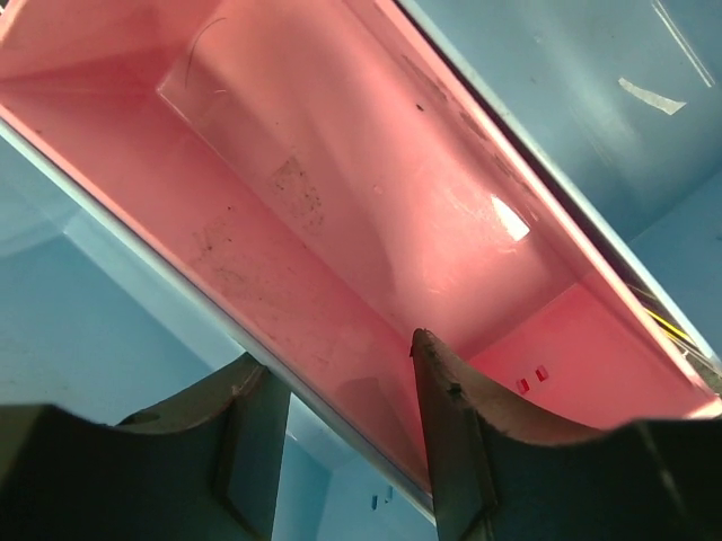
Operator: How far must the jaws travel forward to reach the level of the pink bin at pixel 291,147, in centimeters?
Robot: 5.8 cm in the pointing direction.
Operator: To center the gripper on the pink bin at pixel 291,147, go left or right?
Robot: Left, as far as I can tell.
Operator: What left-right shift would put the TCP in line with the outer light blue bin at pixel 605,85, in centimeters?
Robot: About 8.4 cm right.
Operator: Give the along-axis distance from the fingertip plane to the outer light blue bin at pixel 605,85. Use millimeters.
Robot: 63 mm forward.
